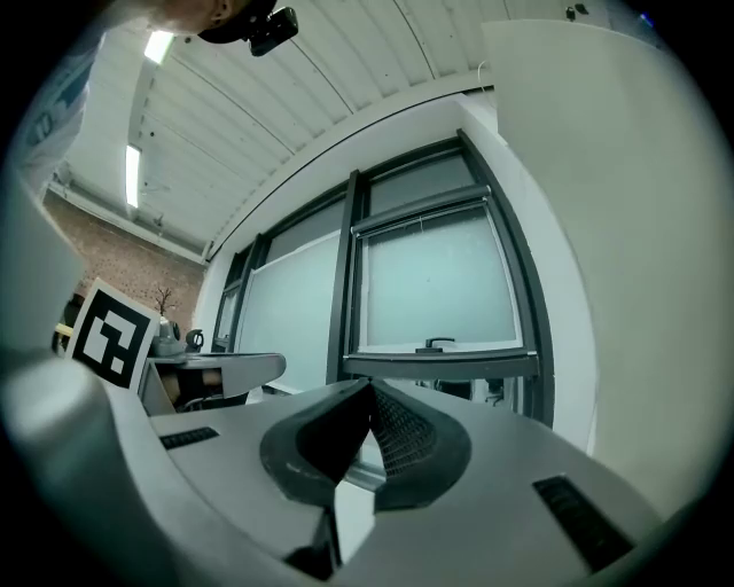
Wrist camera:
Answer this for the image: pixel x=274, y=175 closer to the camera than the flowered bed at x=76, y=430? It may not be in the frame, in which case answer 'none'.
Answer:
none
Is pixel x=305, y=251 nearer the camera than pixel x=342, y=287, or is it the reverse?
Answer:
Pixel x=342, y=287.
